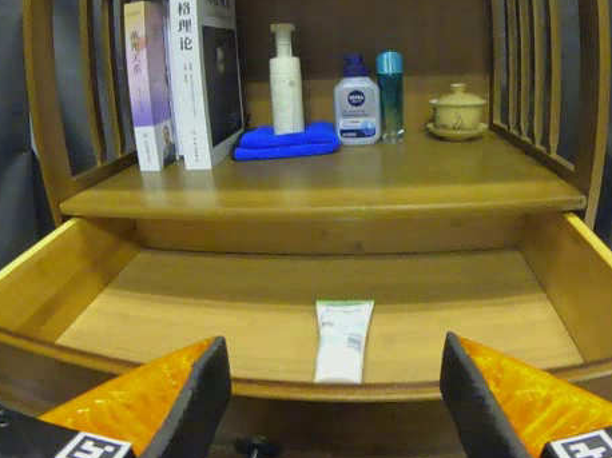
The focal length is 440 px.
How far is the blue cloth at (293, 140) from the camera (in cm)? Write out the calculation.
Physical size ≈ 12.5 cm
Edges: (238, 145), (337, 137)
Size in pixels = √((337 − 238)² + (145 − 137)²) = 99 px
Distance = focal length × physical size ÷ size in pixels = 440 × 12.5 ÷ 99 = 55.6 cm
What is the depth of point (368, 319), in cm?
37.4
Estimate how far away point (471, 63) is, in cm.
64.9
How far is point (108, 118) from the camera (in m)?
0.519
